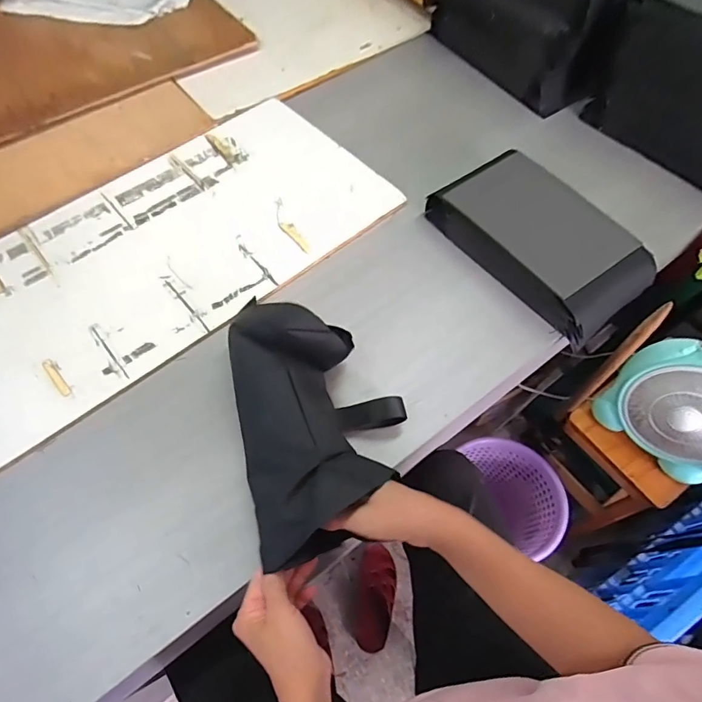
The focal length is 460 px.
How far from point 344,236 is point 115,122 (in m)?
0.422

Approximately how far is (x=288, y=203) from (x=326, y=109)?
0.816 ft

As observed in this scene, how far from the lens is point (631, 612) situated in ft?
2.443

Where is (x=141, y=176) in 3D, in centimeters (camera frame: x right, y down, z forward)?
(-32.0, -25.4, 73.0)

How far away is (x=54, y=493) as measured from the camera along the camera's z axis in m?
0.459

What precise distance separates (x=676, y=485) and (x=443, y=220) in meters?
0.634

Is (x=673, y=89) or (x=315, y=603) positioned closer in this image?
(x=673, y=89)

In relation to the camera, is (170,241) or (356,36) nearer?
(170,241)

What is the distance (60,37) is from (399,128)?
23.42 inches

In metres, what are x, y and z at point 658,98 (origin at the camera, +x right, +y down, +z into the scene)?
(0.428, -0.343, 0.769)

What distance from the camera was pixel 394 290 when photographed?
652 millimetres

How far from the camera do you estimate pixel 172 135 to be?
77.9 centimetres

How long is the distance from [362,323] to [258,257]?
176 mm

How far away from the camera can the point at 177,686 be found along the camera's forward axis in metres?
0.489

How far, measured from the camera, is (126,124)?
2.544ft

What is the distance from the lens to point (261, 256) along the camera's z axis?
660mm

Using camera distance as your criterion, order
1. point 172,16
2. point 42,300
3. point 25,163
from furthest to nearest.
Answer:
1. point 172,16
2. point 25,163
3. point 42,300

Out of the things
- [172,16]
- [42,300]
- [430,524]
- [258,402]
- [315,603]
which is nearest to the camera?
[430,524]

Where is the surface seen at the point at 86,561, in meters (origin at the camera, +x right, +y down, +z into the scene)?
(-0.274, 0.218, 0.426)

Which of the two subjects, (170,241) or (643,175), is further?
(643,175)

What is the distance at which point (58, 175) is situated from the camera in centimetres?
71.6

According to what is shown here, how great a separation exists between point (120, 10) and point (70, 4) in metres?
0.091

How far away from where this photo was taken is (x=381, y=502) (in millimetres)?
407
